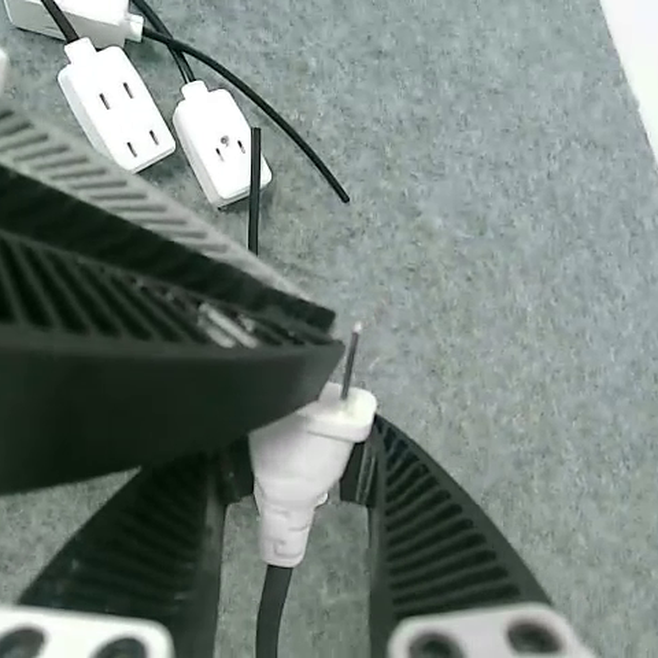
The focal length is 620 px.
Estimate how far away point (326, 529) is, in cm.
31.0
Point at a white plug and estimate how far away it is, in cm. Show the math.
Pixel: (213, 130)
Opposite edges: (190, 82), (244, 196)
Size in pixels = √((244 - 190)² + (196 - 82)²) = 126 px
Actual size ≈ 5.6 cm
Distance = focal length × actual size / size in pixels = 620 × 5.6 / 126 = 27.6 cm
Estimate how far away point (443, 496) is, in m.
0.10
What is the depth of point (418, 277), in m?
0.36
